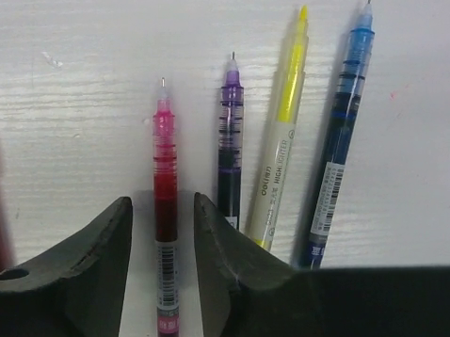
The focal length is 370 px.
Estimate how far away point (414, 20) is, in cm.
14.9
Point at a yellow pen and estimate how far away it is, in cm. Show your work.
Position in the image: (272, 173)
Edges: (269, 124), (294, 129)
Span in pixels = √((294 - 269)² + (129 - 124)²) = 25 px
Real span ≈ 1.0 cm
Distance = focal length · real span / span in pixels = 370 · 1.0 / 25 = 14.8 cm
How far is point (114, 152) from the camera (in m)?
0.15
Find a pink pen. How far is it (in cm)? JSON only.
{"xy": [164, 120], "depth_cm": 14.8}
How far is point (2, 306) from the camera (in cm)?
4.5
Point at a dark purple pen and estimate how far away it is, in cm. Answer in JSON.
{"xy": [233, 92], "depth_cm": 14.9}
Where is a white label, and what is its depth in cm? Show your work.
Position in the image: (333, 173)
Edges: (319, 235), (335, 164)
Span in pixels = √((335 - 319)² + (235 - 164)²) = 73 px
Real span ≈ 2.9 cm
Distance = focal length · real span / span in pixels = 370 · 2.9 / 73 = 14.7 cm
